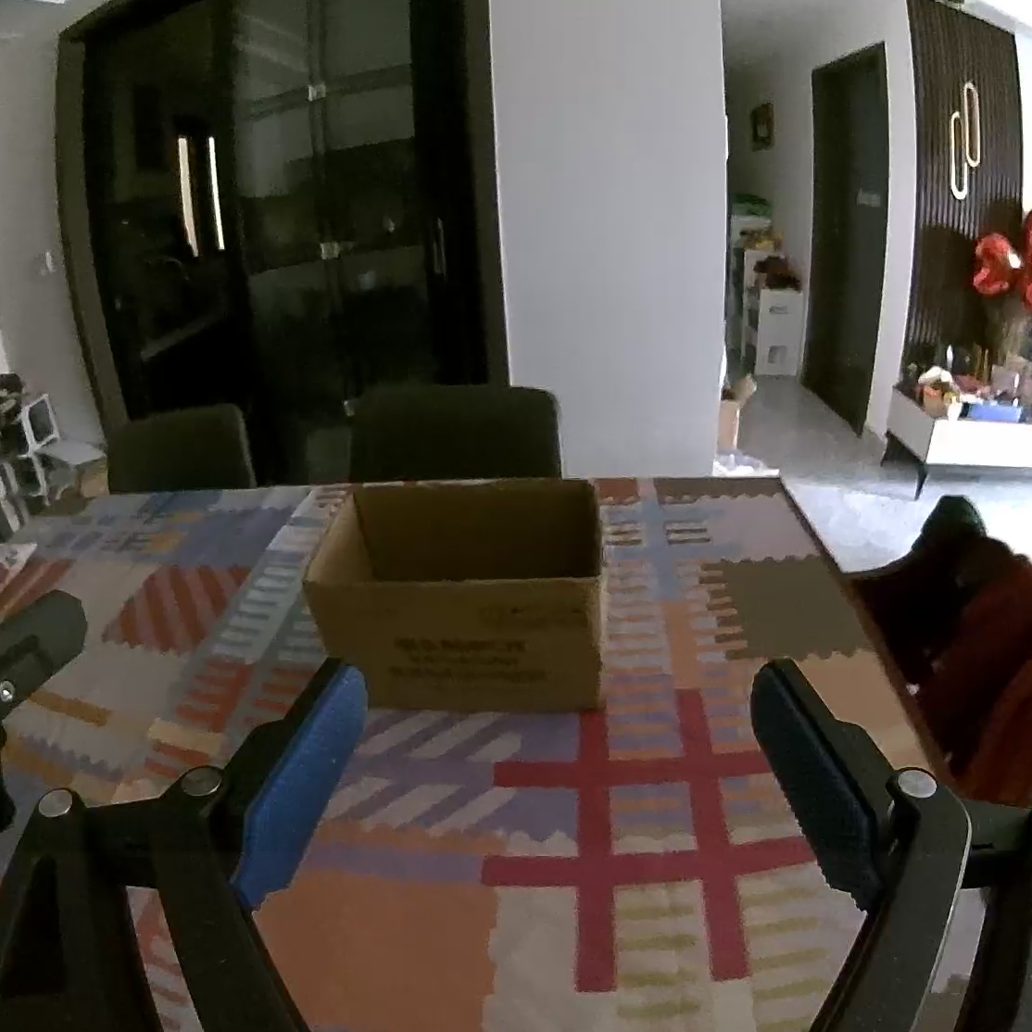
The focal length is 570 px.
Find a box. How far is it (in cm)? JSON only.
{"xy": [465, 596], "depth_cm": 40.6}
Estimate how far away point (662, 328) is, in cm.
151.1
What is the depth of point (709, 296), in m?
1.463
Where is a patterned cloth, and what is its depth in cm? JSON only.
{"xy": [598, 888], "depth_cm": 33.3}
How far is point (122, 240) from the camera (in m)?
1.474
